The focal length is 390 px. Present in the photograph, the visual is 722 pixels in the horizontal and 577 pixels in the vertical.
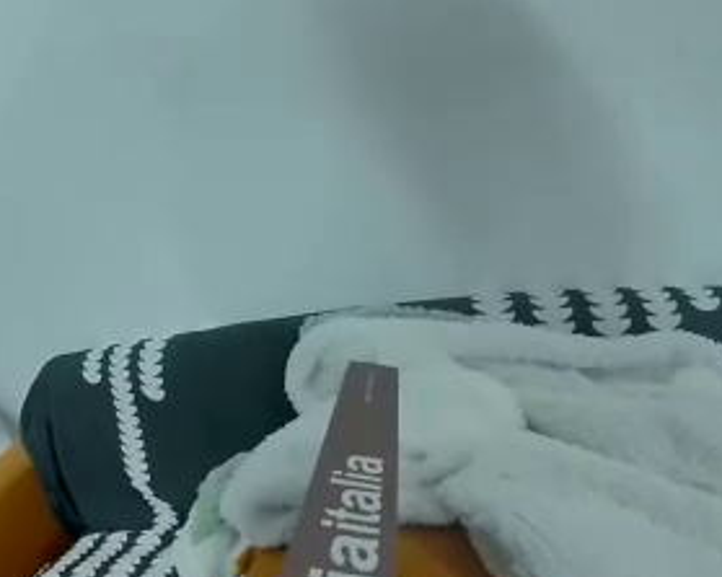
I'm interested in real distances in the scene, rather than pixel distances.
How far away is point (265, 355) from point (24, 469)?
45.1 cm

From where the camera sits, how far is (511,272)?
0.469 metres

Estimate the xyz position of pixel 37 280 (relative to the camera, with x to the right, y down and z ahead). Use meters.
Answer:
(-0.527, -0.045, 0.541)

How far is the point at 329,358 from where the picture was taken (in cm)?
37.3

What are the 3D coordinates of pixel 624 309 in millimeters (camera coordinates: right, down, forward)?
(302, 9, 418)

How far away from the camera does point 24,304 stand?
549 mm

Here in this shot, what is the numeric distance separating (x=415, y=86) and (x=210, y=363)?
40.7cm

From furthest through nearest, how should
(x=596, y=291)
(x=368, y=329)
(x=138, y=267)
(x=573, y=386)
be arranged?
(x=138, y=267) > (x=596, y=291) > (x=368, y=329) > (x=573, y=386)

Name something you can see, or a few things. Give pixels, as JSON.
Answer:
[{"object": "blanket", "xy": [632, 469]}]

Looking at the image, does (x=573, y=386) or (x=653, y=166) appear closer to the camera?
(x=573, y=386)

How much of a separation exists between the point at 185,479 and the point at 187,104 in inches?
19.56

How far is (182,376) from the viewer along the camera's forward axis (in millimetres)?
469

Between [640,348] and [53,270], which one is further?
[53,270]

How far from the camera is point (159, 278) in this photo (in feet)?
1.697

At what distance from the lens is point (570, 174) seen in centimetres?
44.4

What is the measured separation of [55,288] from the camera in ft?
1.760

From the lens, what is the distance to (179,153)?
493 mm

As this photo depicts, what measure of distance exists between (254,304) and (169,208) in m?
0.175
